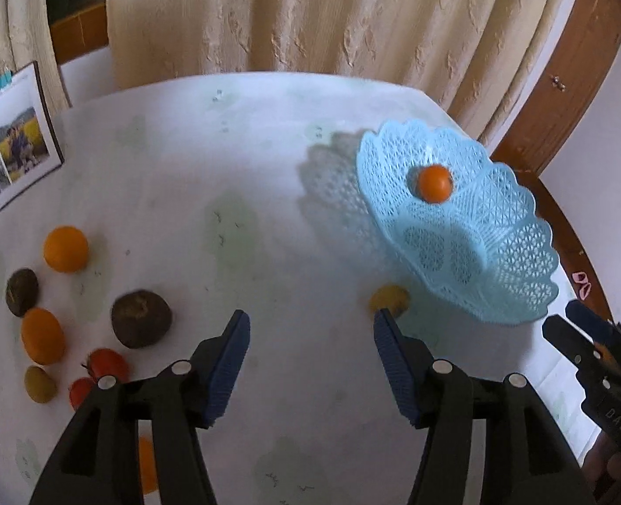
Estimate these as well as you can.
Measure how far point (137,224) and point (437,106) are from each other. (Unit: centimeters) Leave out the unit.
49.9
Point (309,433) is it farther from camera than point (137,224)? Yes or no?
No
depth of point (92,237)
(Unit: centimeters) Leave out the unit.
17.2
